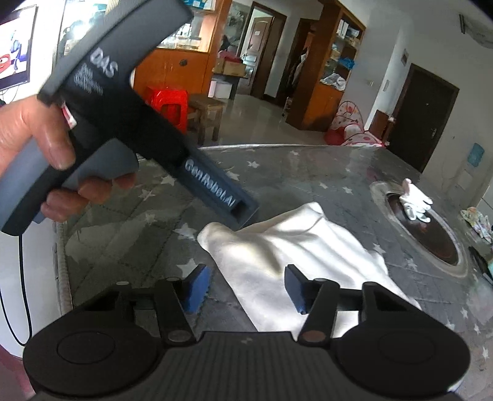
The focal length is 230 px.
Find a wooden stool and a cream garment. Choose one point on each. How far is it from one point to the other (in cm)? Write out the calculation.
Wooden stool: at (204, 105), depth ≈ 174.7 cm
Cream garment: at (252, 256), depth ≈ 17.8 cm
Difference across the image ≈ 100.9 cm
Depth difference = 174.7 − 17.8 = 156.9 cm
Distance = √(difference across the image² + depth difference²) = √(100.9² + 156.9²) = 186.5 cm
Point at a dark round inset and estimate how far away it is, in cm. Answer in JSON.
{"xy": [432, 236], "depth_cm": 36.8}
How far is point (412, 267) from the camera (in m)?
0.262
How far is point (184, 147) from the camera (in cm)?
10.1
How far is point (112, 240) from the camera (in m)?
0.184
